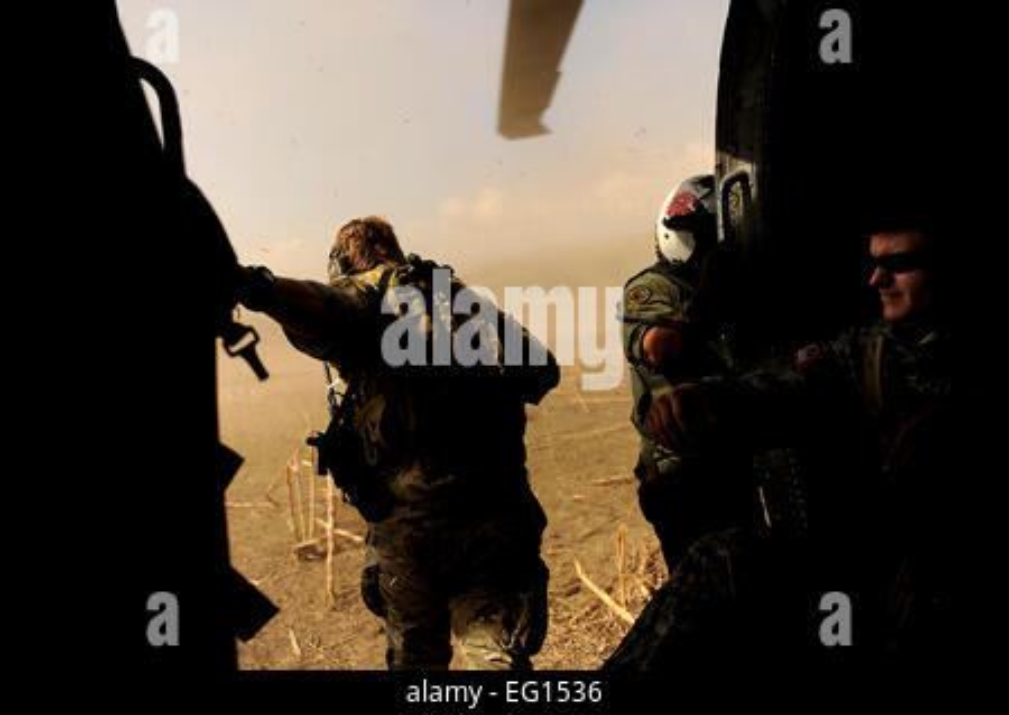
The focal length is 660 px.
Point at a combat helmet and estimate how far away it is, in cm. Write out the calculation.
Position in the image: (687, 220)
Endpoints: (669, 261), (707, 175)
Size in pixels = sqrt((707 - 669)^2 + (261 - 175)^2) = 94 px
Real size ≈ 32.2 cm
Depth = focal length * real size / size in pixels = 660 * 32.2 / 94 = 226.1 cm
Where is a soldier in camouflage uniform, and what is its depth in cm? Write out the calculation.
Position in the image: (424, 460)
Endpoints: (339, 231), (505, 666)
Size in pixels = sqrt((505 - 339)^2 + (666 - 231)^2) = 466 px
Real size ≈ 129.1 cm
Depth = focal length * real size / size in pixels = 660 * 129.1 / 466 = 182.8 cm
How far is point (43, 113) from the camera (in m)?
0.81
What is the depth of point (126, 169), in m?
0.86
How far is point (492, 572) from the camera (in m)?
1.82
